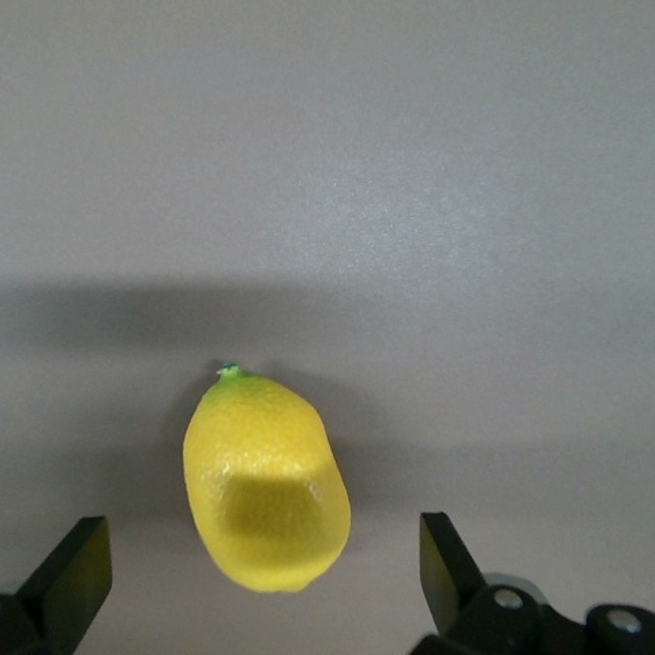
claw tip to the lemon distance (meters): 0.018
